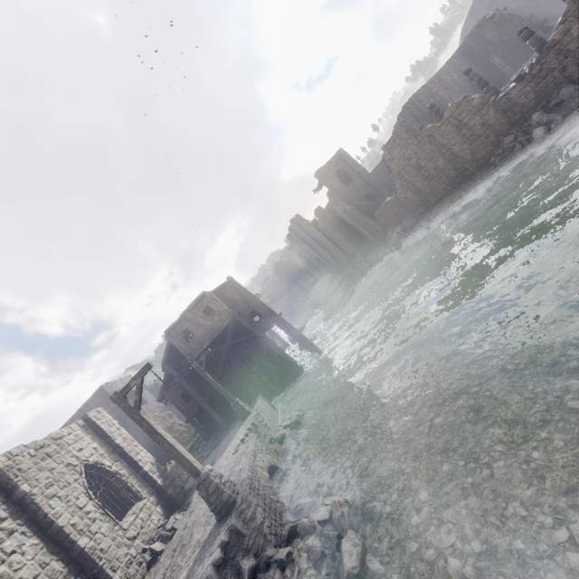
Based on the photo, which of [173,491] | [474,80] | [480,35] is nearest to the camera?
[173,491]

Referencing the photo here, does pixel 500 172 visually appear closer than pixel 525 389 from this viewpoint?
No

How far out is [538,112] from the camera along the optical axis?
16125 millimetres

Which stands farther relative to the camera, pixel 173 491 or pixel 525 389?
pixel 173 491

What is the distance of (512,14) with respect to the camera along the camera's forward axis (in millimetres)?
28656

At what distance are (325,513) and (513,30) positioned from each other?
44.6 meters

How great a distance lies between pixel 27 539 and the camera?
8.98 metres

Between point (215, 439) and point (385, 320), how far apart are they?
18555 mm

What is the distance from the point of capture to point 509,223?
13.1 metres

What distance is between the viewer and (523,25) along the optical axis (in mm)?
28719

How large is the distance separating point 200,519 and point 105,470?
6298 millimetres

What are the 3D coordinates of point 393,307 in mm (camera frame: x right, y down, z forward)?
(6474, 1103, 18094)

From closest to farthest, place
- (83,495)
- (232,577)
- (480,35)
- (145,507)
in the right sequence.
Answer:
(232,577), (83,495), (145,507), (480,35)

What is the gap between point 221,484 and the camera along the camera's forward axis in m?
8.57

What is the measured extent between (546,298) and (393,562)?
7.10 m

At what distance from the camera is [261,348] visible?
24641mm

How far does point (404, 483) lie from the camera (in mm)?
6457

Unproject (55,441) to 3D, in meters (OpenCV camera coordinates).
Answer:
(-10.12, 6.56, 12.52)

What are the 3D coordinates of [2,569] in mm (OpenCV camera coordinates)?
(-7945, 7745, 8008)

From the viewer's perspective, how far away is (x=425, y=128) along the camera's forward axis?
22.5 meters

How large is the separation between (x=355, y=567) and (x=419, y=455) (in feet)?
8.59

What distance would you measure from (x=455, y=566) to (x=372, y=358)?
9.90 metres

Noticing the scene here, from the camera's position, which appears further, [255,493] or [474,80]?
[474,80]
